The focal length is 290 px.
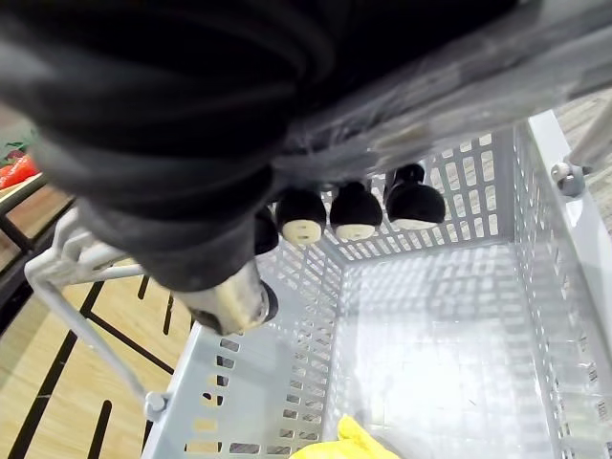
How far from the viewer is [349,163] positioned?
0.089 meters

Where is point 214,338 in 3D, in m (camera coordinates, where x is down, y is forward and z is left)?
(0.082, 0.243, 0.070)

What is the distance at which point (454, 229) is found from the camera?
0.346m

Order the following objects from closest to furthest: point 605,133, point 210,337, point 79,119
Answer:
point 79,119 → point 605,133 → point 210,337

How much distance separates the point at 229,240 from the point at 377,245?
0.345 metres

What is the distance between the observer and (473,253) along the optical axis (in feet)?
1.159

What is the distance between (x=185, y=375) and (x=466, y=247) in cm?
33.9

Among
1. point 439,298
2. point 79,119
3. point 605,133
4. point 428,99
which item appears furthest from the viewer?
point 439,298

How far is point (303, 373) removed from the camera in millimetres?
329

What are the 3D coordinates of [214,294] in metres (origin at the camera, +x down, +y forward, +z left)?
(0.015, 0.079, 0.023)

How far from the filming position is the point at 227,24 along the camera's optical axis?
0.043 meters

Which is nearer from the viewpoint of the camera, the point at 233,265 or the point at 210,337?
the point at 233,265

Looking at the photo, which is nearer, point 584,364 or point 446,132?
point 446,132

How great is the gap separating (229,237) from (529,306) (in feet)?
1.126

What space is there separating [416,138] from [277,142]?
0.130 feet

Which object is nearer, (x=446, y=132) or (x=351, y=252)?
(x=446, y=132)

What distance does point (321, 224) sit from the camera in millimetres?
110

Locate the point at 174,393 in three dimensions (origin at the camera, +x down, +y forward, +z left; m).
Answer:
(0.111, 0.210, 0.090)

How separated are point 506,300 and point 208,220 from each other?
0.354m

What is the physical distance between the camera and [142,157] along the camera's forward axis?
50mm

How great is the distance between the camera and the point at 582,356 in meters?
0.129

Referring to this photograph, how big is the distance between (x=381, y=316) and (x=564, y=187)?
26.9 cm

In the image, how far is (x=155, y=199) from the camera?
0.055 meters
